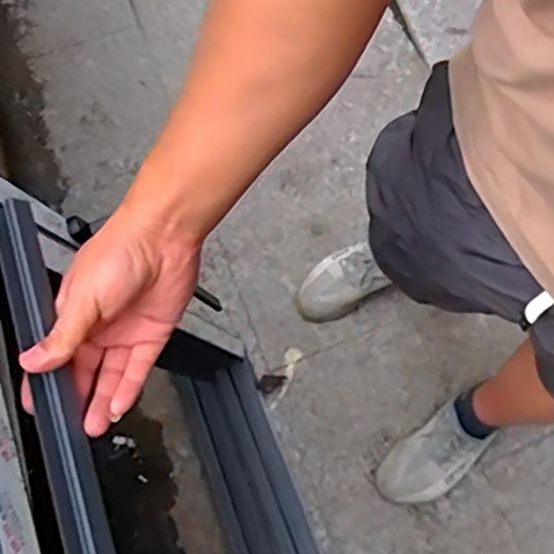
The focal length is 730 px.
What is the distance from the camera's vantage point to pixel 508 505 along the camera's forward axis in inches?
52.37

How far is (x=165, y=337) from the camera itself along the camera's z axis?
0.58 metres

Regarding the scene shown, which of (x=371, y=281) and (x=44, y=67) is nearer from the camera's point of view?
(x=371, y=281)

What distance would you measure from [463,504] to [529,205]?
35.03 inches

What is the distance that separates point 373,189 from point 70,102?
99.2 cm

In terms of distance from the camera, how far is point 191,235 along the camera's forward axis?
21.13 inches

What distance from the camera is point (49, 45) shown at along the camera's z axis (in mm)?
1678

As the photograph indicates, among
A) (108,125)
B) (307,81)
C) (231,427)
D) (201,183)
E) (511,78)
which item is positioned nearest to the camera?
(511,78)

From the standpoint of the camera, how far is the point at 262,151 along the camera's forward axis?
1.647ft

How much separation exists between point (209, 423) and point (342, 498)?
267 millimetres

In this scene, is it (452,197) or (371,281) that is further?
(371,281)

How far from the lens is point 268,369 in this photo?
4.620 feet

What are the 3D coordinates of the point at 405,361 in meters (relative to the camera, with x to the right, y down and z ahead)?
(0.243, 0.151, 1.409)

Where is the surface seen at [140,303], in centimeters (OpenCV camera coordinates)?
(-10.2, 1.7, 56.0)

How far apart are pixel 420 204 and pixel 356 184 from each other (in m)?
0.80

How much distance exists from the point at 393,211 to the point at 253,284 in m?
0.67

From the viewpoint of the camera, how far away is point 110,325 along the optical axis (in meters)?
0.57

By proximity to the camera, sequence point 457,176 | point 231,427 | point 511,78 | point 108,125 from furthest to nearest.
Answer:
point 108,125 → point 231,427 → point 457,176 → point 511,78

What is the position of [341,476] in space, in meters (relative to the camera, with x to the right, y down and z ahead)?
(0.116, 0.345, 1.353)

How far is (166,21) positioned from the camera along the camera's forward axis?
5.557ft

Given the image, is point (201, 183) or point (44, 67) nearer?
point (201, 183)

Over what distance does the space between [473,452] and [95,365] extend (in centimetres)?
89.0

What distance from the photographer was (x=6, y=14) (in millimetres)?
1718
